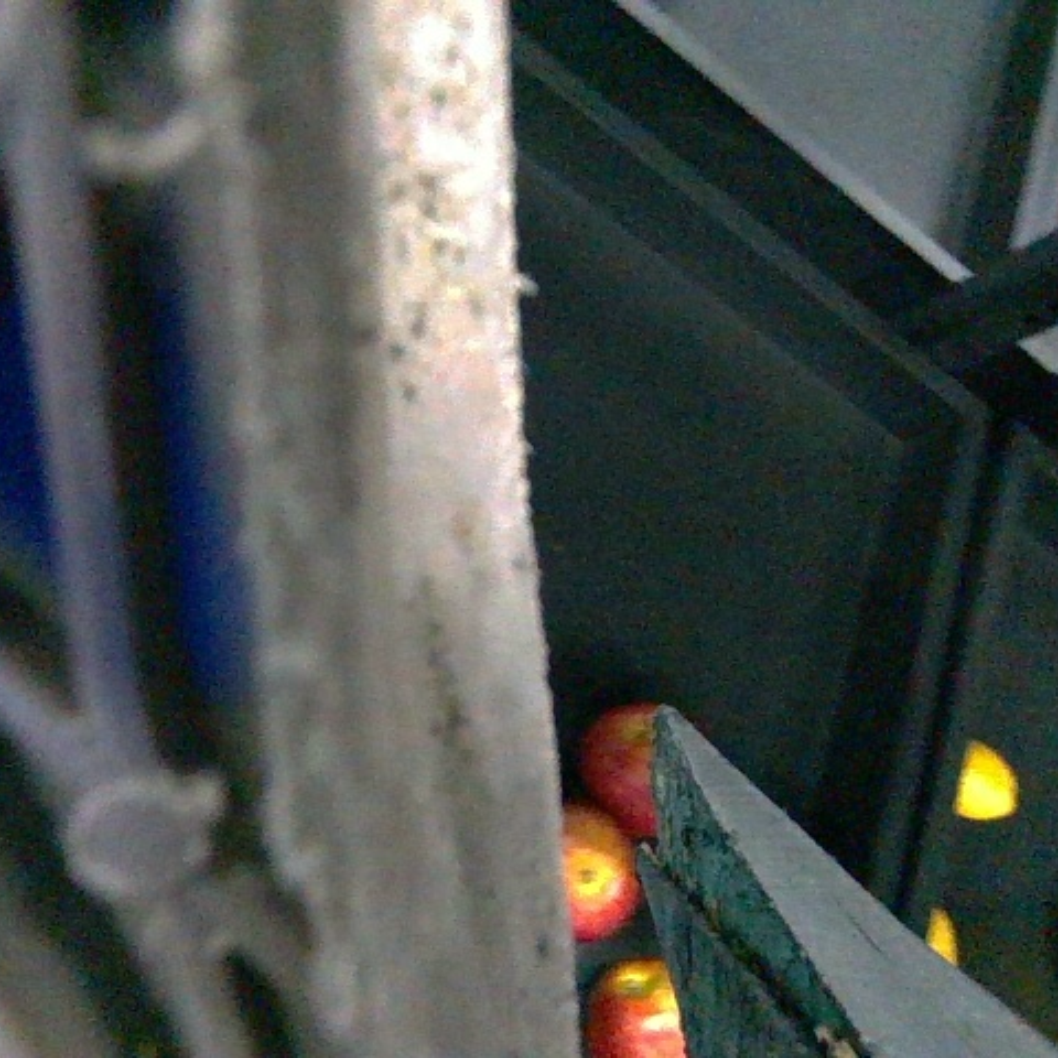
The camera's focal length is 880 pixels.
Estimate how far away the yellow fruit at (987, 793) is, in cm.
69.1
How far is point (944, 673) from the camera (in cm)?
66.3
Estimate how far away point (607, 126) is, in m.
0.633
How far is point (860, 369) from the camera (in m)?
0.730
